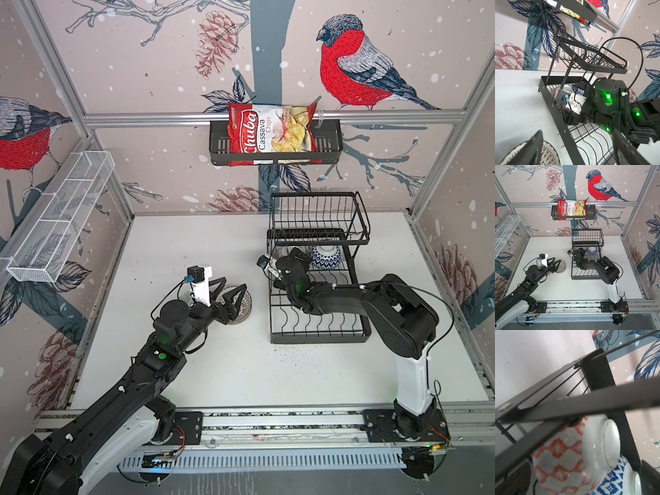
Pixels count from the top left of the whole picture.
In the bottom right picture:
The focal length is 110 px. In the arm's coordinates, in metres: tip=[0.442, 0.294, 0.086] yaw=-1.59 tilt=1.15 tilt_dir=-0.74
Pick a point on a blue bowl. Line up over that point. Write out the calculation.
Blue bowl: pixel (613, 487)
Going straight down, the gripper lands at: (538, 459)
Error right in the picture ~ 0.076 m
Error up in the picture ~ -0.035 m
Picture right, in the arm's axes = (cos(yaw), sin(yaw)) = (cos(-1.59), sin(-1.59)) = (-0.019, -1.000)
Picture up, in the arm's axes = (-sin(yaw), cos(yaw)) = (1.000, -0.019)
Move = error right * picture right + error up * picture up = 0.076 * (-0.019, -1.000) + (-0.035) * (1.000, -0.019) = (-0.036, -0.075) m
Goal = tip + move = (0.442, 0.294) + (-0.036, -0.075) = (0.406, 0.219) m
Length of the move = sqrt((-0.036)**2 + (-0.075)**2) = 0.083 m
Lined up to begin with (within 0.02 m)? 0.083 >= 0.02, so no
